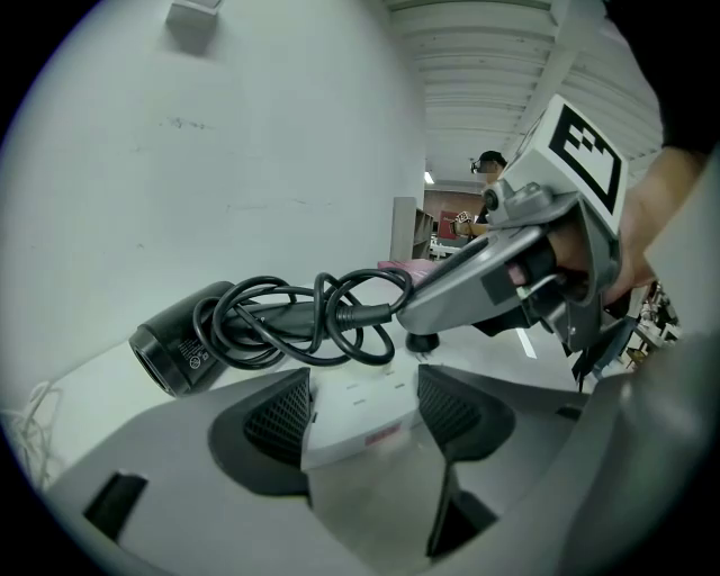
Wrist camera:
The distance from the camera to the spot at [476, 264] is 8.3 cm.
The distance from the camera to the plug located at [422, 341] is 12.3 cm.
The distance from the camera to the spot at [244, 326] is 10.9 cm.
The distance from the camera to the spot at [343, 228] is 57.3 cm.
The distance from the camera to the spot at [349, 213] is 58.2 cm.
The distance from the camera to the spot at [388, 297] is 31.6 cm.
